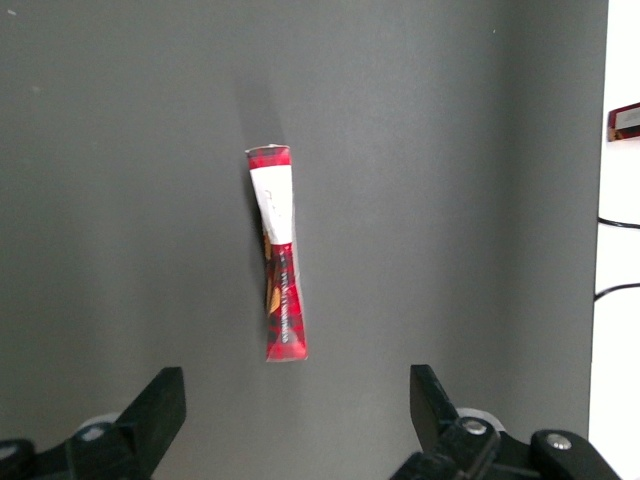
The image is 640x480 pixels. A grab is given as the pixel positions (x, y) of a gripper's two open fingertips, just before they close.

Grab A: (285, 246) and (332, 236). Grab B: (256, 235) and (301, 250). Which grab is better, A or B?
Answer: B

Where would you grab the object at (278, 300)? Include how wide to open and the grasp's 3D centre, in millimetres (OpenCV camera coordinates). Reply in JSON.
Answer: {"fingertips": [[256, 256], [303, 252]], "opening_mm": 49, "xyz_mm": [-44, 9, 402]}

